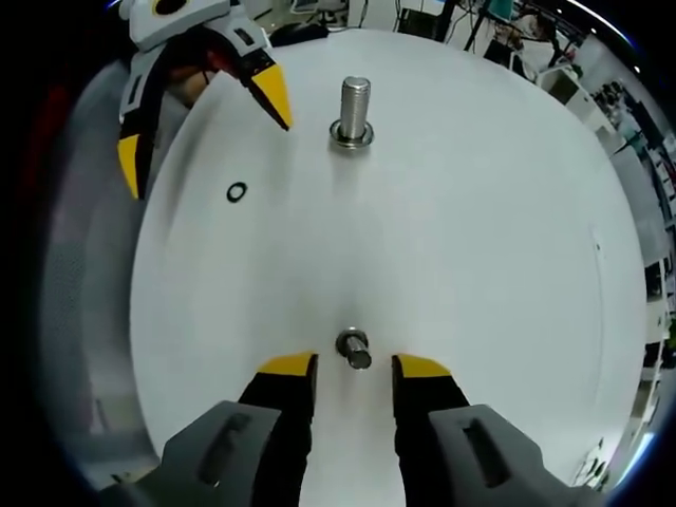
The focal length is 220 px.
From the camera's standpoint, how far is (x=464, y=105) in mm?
210

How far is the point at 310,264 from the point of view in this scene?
5.91 inches

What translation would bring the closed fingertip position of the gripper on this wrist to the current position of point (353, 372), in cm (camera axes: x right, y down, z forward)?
(0.1, 1.3, 0.8)

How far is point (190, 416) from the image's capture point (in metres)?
0.114

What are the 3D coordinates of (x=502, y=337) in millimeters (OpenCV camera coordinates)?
(126, 64, 141)

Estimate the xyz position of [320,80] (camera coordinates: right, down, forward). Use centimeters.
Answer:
(-3.1, -21.5, 20.7)

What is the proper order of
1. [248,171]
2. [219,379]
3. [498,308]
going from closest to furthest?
[219,379] → [498,308] → [248,171]

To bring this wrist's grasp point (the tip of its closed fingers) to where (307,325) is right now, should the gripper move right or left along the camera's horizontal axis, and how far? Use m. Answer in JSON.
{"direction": "left", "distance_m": 0.029}

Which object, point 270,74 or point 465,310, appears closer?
point 270,74

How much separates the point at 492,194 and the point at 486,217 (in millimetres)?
30

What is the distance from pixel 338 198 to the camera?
16.4 centimetres

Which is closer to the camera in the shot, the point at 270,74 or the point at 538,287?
the point at 270,74

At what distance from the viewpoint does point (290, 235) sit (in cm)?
15.5

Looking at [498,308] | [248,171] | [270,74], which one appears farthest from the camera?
[248,171]

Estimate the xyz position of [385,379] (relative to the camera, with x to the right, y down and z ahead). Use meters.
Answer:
(0.026, 0.081, 0.133)

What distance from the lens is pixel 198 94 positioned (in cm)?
20.4

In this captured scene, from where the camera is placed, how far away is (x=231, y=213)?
158mm

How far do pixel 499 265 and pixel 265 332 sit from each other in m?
0.188

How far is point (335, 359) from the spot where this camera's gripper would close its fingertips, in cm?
1.5

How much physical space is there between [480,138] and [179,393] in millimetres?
385

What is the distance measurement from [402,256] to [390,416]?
0.116 meters

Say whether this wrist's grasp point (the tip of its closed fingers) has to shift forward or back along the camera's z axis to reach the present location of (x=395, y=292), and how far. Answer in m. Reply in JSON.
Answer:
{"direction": "forward", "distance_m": 0.022}

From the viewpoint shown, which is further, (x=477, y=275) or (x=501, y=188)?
(x=501, y=188)

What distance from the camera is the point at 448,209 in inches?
6.54

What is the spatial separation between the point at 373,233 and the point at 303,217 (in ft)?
0.170

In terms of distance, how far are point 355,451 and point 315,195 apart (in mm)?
194

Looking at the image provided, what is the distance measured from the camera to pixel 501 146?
19.5 centimetres
